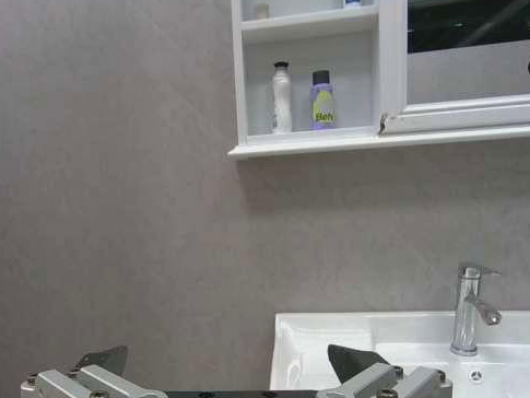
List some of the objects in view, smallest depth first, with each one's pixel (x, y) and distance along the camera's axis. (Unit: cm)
1. chrome faucet: [470, 303]; 87.9 cm
2. purple bottle: [322, 103]; 88.0 cm
3. white bottle: [281, 81]; 89.1 cm

